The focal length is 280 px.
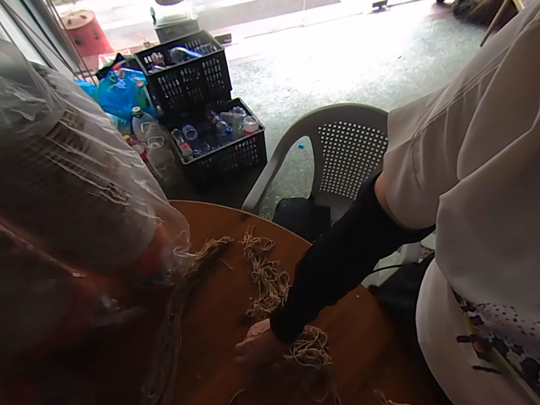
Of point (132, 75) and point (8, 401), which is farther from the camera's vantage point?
point (132, 75)

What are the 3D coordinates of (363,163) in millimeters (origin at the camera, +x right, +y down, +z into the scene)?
(339, -143, 1008)

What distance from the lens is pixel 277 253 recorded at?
0.656 meters

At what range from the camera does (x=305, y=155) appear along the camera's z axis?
1819 mm

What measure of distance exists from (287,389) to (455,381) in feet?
0.980

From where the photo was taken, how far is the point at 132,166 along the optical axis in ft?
1.392

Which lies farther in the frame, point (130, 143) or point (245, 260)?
point (130, 143)

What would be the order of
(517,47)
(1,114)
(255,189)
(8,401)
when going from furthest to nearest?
(255,189), (8,401), (1,114), (517,47)

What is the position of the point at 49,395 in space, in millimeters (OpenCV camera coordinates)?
(-378, 330, 476)

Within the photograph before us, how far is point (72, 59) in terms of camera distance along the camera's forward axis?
85.13 inches

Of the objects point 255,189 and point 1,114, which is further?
point 255,189

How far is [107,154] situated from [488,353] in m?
0.487

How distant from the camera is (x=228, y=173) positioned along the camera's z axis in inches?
67.17

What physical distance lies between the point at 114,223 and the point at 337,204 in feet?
2.858

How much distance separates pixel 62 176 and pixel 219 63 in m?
1.401

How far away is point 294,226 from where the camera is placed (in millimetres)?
1131

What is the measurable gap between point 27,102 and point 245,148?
4.417 feet

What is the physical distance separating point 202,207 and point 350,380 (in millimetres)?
506

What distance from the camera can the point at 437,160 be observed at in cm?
24.0

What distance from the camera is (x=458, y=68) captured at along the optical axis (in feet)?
7.167

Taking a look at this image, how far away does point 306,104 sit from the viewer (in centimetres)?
210.4

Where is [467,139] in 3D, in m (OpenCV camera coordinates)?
(0.143, -0.045, 0.201)

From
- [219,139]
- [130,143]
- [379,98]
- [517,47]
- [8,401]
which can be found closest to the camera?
[517,47]
